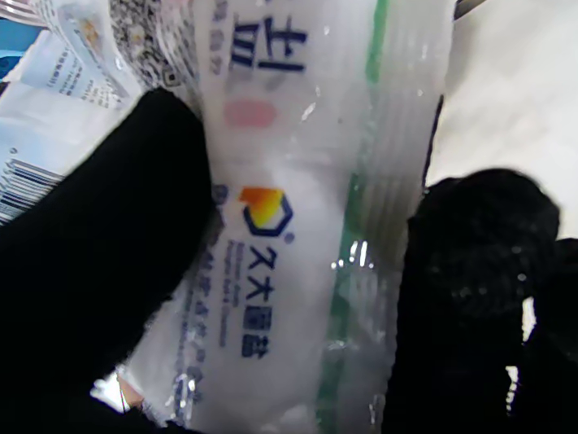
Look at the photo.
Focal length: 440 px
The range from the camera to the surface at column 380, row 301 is 0.071 m.
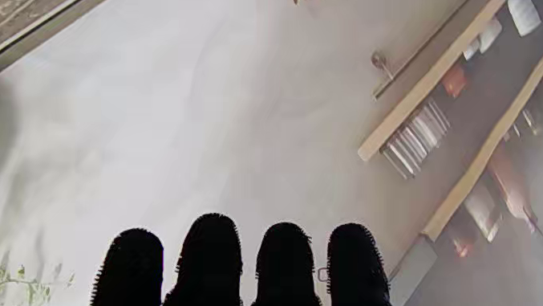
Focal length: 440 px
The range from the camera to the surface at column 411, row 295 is 0.741 m.
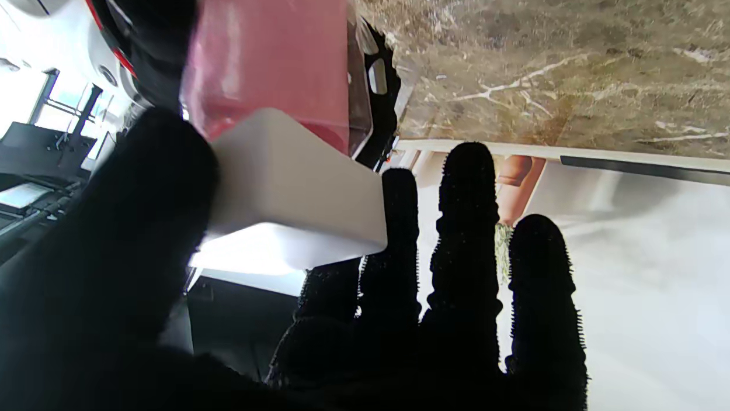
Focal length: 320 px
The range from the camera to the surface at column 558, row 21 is 0.283 m.
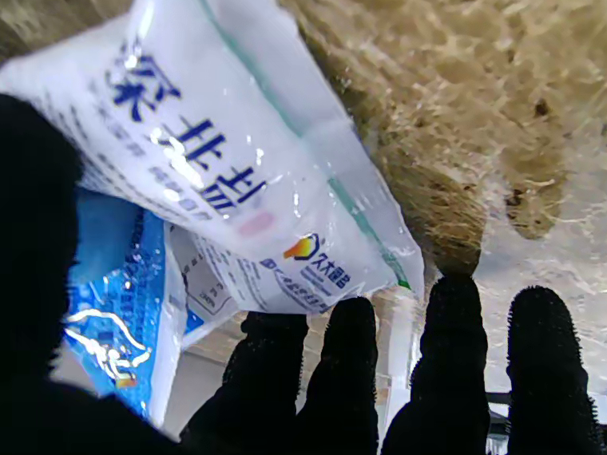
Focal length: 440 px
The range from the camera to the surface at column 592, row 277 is 0.148 m.
